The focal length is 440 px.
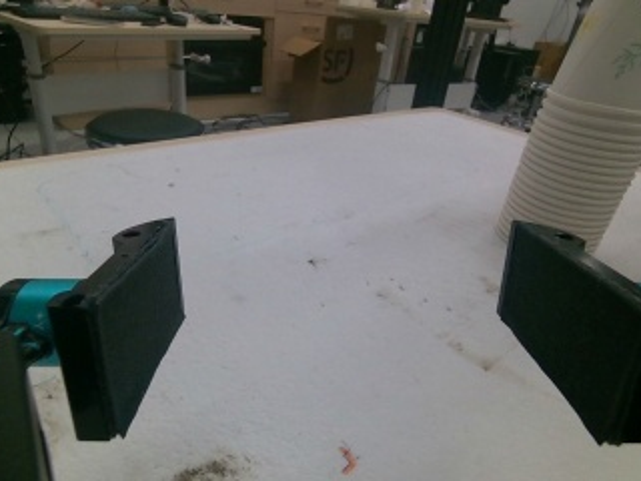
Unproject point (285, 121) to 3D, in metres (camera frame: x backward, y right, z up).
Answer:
(-2.831, -0.231, 0.778)

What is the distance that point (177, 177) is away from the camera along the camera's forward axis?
1.238 ft

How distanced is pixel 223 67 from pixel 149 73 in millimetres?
852

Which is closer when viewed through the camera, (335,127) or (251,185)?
(251,185)

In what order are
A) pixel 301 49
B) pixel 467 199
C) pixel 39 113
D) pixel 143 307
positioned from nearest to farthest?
pixel 143 307, pixel 467 199, pixel 39 113, pixel 301 49

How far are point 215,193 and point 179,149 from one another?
11.0 cm

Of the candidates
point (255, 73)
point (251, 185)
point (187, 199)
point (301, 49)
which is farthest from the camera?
point (255, 73)

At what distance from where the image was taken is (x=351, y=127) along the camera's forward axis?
1.917 feet

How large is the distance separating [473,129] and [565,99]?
0.371 metres

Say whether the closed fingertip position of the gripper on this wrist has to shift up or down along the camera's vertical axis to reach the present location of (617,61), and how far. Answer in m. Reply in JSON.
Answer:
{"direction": "up", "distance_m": 0.115}

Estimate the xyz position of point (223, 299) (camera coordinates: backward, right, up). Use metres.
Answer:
(-0.241, -0.054, -0.033)

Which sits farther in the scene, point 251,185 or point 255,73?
point 255,73

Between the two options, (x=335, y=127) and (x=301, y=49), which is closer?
(x=335, y=127)

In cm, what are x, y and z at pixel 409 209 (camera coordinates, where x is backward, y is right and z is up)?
(-37.5, 7.6, 2.7)

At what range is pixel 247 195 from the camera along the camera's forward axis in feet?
1.186

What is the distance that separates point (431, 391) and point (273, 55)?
2.890 metres

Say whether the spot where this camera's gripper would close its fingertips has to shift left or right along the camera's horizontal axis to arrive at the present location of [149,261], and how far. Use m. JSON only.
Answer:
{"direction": "left", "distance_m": 0.037}

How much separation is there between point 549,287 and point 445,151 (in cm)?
47.3

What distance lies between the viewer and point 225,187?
14.56 inches

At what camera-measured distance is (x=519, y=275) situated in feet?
0.332

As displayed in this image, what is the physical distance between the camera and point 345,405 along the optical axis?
189 mm

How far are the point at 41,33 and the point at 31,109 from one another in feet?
3.608

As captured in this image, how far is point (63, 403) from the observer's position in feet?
0.559

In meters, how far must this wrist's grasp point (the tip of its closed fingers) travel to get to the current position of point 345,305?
0.139

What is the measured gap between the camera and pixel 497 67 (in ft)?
12.003

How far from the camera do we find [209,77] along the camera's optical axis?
2614 millimetres

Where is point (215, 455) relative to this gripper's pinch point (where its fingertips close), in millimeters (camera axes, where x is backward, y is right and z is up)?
(-47, -44, -73)
